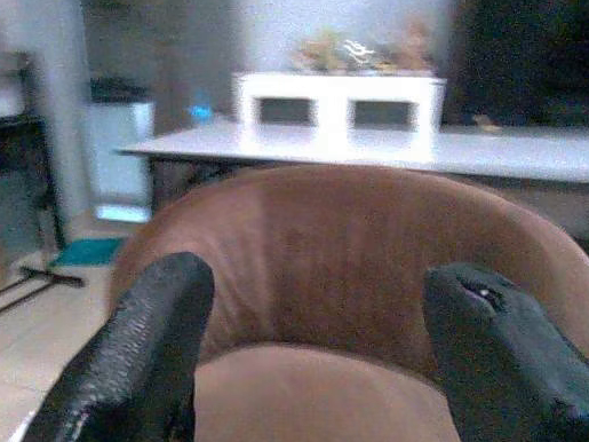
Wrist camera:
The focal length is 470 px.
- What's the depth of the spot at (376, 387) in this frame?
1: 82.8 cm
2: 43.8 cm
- 1: 82.8 cm
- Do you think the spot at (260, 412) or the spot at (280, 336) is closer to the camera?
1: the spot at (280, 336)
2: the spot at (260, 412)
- 2: the spot at (260, 412)
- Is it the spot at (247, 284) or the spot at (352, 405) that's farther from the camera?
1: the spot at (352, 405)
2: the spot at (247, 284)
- 2: the spot at (247, 284)
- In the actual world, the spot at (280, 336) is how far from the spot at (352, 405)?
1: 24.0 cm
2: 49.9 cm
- 1: 24.0 cm
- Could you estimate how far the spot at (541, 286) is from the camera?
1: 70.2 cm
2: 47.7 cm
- 1: 70.2 cm
